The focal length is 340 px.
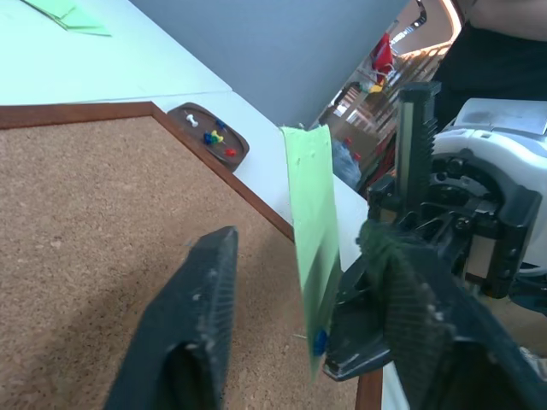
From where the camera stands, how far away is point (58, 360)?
125 mm

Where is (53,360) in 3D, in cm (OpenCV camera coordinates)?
(-8.3, 5.8, 12.4)

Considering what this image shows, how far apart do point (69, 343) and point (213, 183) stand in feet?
0.592

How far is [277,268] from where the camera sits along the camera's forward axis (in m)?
0.256

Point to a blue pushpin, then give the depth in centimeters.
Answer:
(318, 342), 9.2 centimeters

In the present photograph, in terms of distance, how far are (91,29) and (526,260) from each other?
0.485 m

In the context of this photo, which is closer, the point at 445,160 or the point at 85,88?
the point at 445,160

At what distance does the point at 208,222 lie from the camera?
24.7cm

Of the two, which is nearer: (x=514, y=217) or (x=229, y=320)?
(x=229, y=320)

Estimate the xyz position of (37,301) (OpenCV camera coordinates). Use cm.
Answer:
(-9.7, 3.9, 13.5)

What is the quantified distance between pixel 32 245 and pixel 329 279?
0.135 meters

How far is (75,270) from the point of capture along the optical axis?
0.155m

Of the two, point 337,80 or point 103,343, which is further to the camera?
point 337,80

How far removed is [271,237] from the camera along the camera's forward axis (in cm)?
28.5

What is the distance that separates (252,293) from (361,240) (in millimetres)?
117

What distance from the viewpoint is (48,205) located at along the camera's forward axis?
171mm

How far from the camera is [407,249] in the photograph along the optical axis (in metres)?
0.090

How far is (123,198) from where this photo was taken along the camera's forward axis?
21.0 centimetres
